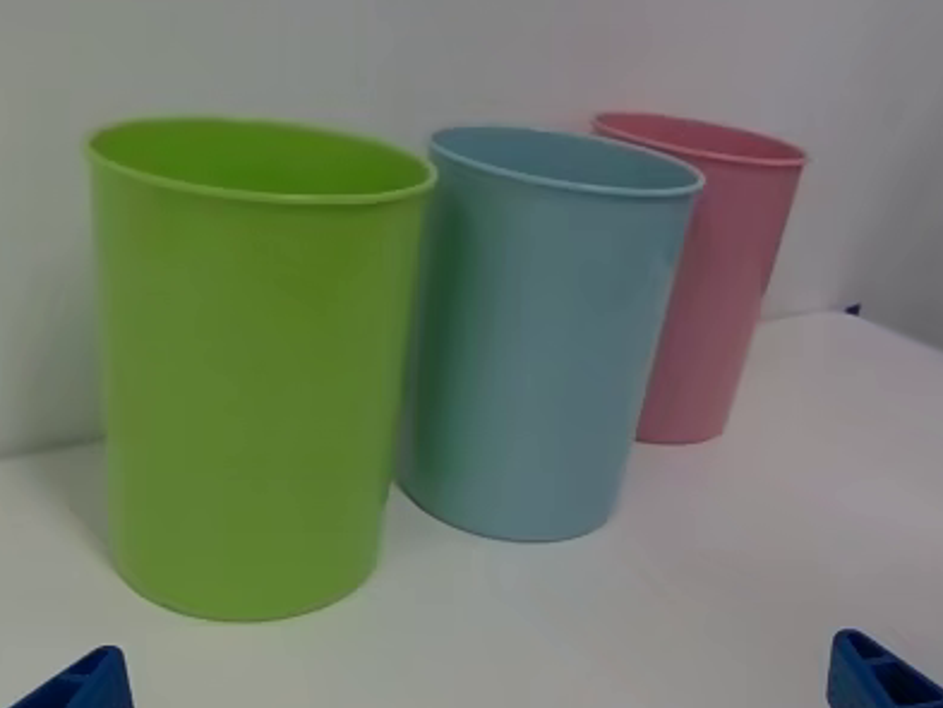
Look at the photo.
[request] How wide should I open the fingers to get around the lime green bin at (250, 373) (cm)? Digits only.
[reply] 14
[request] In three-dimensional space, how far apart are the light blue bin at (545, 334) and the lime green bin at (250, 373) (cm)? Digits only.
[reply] 16
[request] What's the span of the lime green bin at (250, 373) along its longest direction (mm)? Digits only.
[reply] 257
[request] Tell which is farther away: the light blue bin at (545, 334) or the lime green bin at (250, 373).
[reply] light blue bin
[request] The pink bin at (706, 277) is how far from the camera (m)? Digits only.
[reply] 0.62
